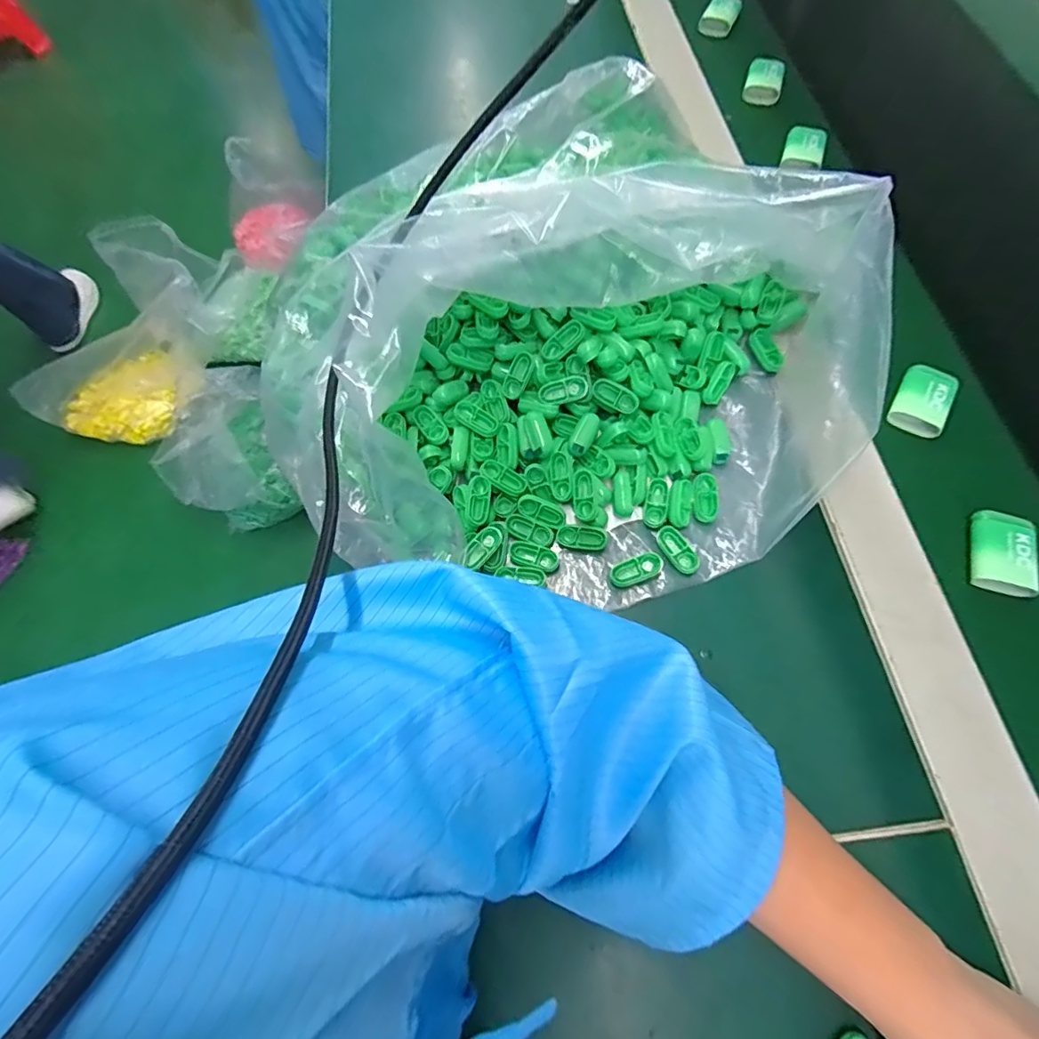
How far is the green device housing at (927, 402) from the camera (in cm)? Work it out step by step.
Opposite edges: (936, 369), (910, 434)
True size ≈ 5.2 cm
Size in pixels = √((936 - 910)² + (434 - 369)²) = 70 px
Focal length ≈ 520 px
Depth = focal length × true size / size in pixels = 520 × 5.2 / 70 = 38.6 cm
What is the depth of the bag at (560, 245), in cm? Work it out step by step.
Opposite edges: (268, 334), (890, 334)
True size ≈ 38.2 cm
Size in pixels = 890 - 268 = 622 px
Depth = focal length × true size / size in pixels = 520 × 38.2 / 622 = 31.9 cm
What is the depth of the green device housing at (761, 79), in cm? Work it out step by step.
Opposite edges: (768, 57), (758, 106)
True size ≈ 5.2 cm
Size in pixels = √((768 - 758)² + (106 - 57)²) = 50 px
Depth = focal length × true size / size in pixels = 520 × 5.2 / 50 = 54.1 cm
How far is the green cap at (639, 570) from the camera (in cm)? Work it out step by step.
Opposite edges: (609, 582), (663, 561)
True size ≈ 3.7 cm
Size in pixels = √((663 - 609)² + (582 - 561)²) = 58 px
Depth = focal length × true size / size in pixels = 520 × 3.7 / 58 = 33.2 cm
